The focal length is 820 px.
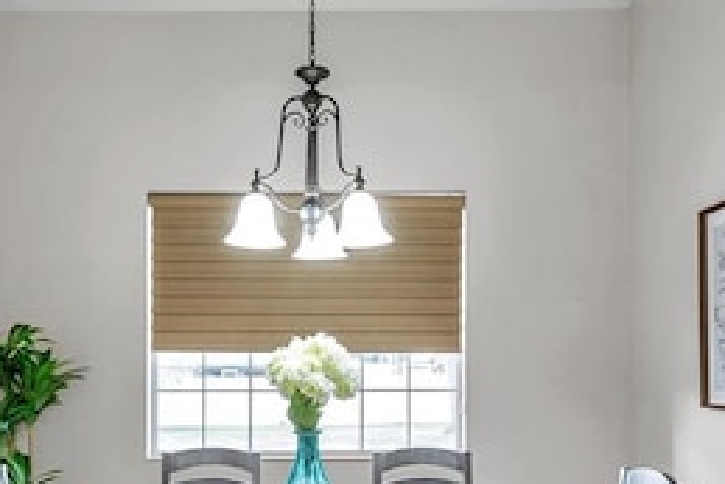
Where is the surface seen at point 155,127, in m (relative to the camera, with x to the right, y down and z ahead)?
(-1.11, -0.59, 4.40)

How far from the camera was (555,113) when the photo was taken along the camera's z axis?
454 cm

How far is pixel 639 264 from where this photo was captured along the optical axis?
171 inches

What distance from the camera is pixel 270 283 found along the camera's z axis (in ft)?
14.2

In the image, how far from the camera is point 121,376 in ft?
13.8

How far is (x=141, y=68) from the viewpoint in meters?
4.44

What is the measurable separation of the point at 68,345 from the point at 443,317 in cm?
199

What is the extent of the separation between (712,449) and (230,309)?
239 centimetres

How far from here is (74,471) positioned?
13.5ft

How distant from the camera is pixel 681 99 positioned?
393 cm

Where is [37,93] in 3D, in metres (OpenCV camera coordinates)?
(-1.73, -0.76, 4.39)

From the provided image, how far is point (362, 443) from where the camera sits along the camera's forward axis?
4328 millimetres

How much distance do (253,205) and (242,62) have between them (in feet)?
7.08

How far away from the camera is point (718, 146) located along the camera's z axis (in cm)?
359

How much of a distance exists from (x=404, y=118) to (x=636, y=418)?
1976 millimetres

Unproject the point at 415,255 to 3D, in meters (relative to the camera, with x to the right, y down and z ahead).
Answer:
(0.27, 0.09, 4.39)

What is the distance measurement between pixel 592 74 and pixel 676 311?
1.40 m

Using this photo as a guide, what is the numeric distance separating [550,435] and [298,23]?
254cm
